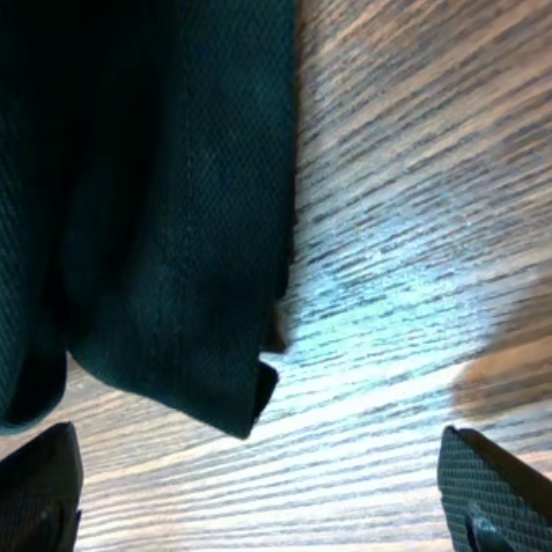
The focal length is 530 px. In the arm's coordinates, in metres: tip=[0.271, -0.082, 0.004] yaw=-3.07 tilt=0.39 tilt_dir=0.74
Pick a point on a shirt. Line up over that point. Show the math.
Shirt: pixel (245, 393)
Where the gripper would land: (298, 376)
Gap right in the picture ≈ -0.008 m
Gap up in the picture ≈ 0.002 m
Picture right, in the arm's axes = (cos(yaw), sin(yaw)) = (cos(-3.07), sin(-3.07)) = (-0.997, -0.072)
Picture up, in the arm's axes = (-sin(yaw), cos(yaw)) = (0.072, -0.997)
Move = gap right × picture right + gap up × picture up = -0.008 × (-0.997, -0.072) + 0.002 × (0.072, -0.997) = (0.008, -0.001) m
Target = tip + move = (0.271, -0.082) + (0.008, -0.001) = (0.279, -0.083) m
Length of the move = √(0.008² + (-0.001)²) = 0.008 m
Lined up to begin with (within 0.02 m)? 0.008 < 0.02, so yes
